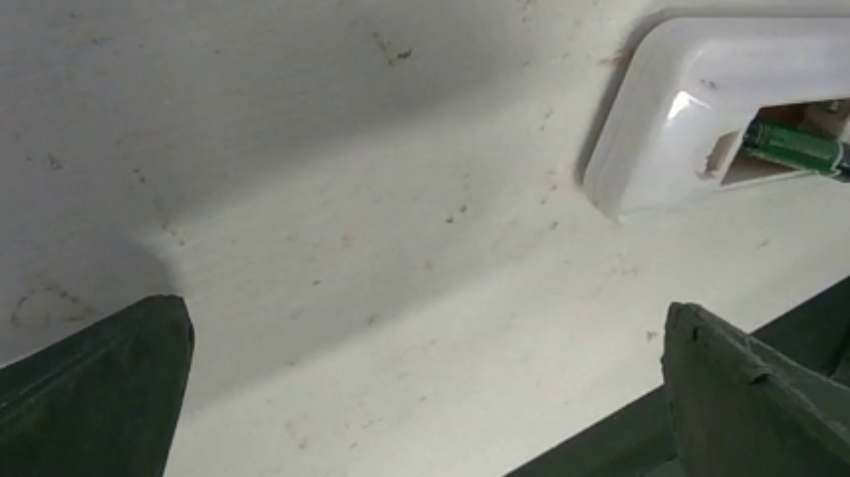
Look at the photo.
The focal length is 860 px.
| forward end effector travel left to the battery at pixel 795,148 | 0.065 meters. |
| L/R of the battery at pixel 795,148 w.r.t. gripper | Right. |
